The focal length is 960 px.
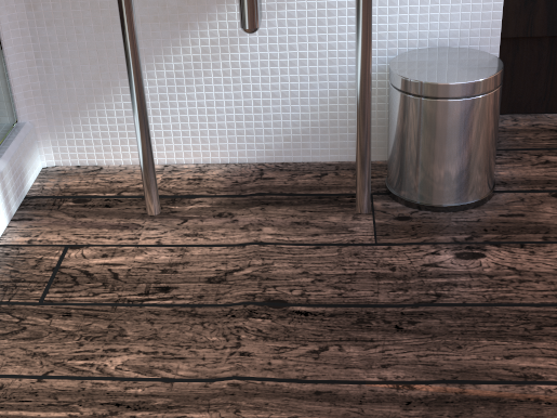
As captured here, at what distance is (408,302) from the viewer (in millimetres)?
1667

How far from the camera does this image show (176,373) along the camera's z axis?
151 cm

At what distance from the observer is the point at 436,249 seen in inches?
71.6

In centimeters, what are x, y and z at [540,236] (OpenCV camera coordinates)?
(49, 5, 185)

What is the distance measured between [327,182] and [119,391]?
78cm

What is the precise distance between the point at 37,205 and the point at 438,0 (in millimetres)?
943

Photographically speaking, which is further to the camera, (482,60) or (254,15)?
(482,60)

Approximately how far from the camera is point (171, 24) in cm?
201

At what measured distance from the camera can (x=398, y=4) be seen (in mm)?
1975

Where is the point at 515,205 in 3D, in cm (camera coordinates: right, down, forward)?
(47, -1, 196)

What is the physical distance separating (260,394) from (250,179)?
73 centimetres

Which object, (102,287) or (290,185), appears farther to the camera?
(290,185)

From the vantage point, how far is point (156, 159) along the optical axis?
2190 millimetres

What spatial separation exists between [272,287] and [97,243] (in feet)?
1.27

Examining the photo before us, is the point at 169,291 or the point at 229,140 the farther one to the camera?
the point at 229,140

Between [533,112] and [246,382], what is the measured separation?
1.21 meters

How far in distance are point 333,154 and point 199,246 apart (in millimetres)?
455

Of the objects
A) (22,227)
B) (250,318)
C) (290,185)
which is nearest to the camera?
(250,318)

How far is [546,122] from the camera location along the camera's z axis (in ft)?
7.60

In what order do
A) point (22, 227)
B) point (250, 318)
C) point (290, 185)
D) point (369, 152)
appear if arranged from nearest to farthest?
point (250, 318) < point (369, 152) < point (22, 227) < point (290, 185)

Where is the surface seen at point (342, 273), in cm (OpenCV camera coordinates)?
(11, 12, 176)

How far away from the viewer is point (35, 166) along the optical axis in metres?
2.14

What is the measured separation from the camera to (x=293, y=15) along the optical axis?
1.99 m
